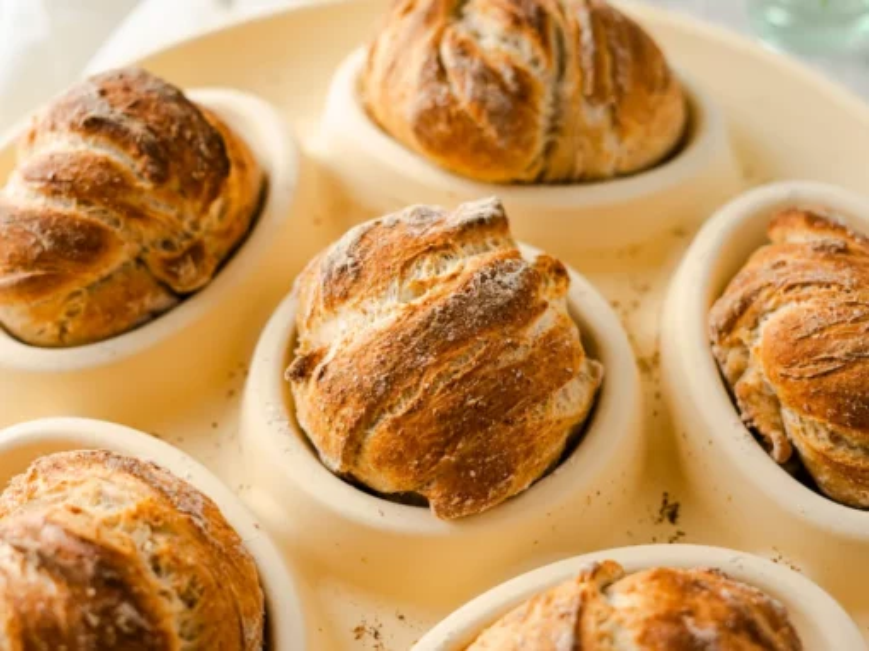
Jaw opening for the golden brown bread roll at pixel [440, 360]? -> approx. 0.073 metres
